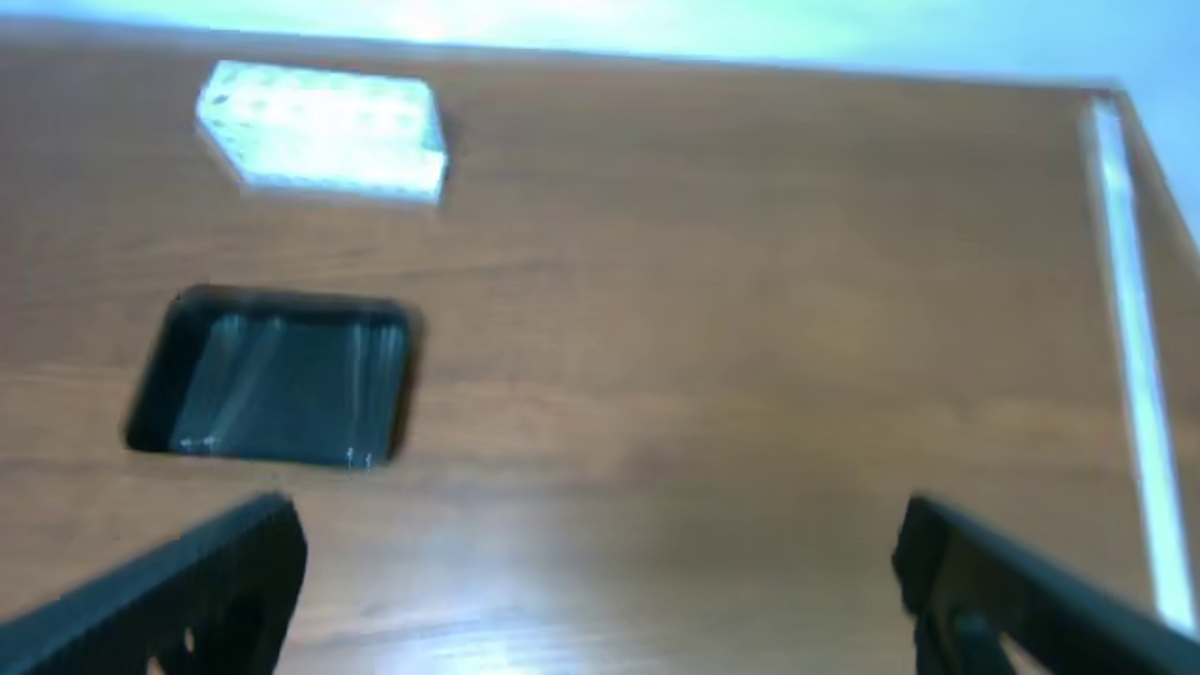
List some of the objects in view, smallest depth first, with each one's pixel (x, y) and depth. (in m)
black plastic tray: [248, 374], 0.481 m
white box: [284, 128], 0.507 m

